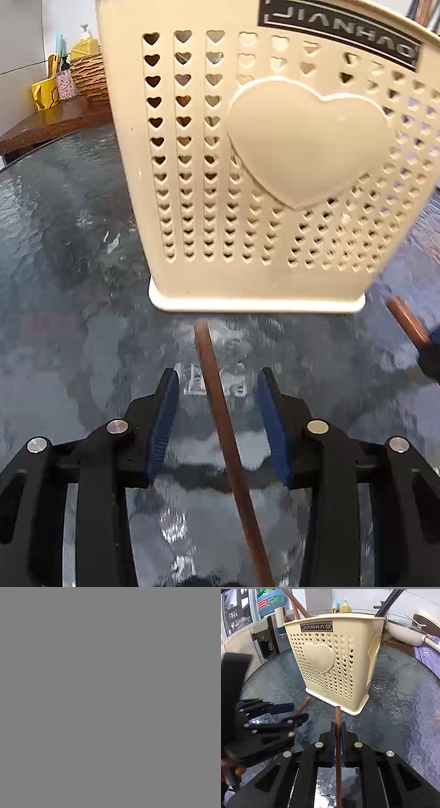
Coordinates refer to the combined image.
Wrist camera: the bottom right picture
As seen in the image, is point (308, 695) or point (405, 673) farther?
point (405, 673)

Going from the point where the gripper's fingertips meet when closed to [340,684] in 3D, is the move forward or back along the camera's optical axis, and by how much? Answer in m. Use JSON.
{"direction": "forward", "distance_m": 0.022}

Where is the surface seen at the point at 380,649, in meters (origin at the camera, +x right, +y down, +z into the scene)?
(0.213, -0.214, 0.378)

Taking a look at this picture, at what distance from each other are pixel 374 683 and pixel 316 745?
8.40 inches

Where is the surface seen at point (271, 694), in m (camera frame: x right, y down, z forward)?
(-0.160, -0.010, 0.249)

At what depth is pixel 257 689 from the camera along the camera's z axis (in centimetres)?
27.7

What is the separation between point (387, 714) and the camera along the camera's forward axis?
176 mm

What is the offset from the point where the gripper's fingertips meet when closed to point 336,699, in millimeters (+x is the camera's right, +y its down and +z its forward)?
(2, -35, 53)

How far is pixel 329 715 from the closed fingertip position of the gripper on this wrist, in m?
0.063

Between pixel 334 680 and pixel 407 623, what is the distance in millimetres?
792

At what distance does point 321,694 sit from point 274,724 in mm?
117

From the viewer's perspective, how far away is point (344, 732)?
0.094 meters

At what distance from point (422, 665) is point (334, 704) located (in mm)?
417

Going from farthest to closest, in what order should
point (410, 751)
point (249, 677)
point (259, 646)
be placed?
point (259, 646) → point (249, 677) → point (410, 751)

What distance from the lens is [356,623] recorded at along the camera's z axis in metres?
0.071

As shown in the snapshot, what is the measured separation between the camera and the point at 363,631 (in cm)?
7.5

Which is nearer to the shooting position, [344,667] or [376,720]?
[344,667]

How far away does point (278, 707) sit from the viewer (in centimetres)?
16.4

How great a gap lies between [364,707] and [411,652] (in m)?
0.530

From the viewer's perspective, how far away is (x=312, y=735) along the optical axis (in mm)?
167

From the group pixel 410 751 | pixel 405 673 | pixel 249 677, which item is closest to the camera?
pixel 410 751

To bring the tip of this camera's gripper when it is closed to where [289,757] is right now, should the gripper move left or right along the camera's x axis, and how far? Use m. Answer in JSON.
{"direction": "left", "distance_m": 0.040}

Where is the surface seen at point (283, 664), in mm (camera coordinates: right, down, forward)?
(-182, -130, 358)

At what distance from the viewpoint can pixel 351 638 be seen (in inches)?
3.42

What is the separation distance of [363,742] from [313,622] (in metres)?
0.182

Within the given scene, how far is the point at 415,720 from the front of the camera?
154mm

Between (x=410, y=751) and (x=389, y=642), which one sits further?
(x=389, y=642)
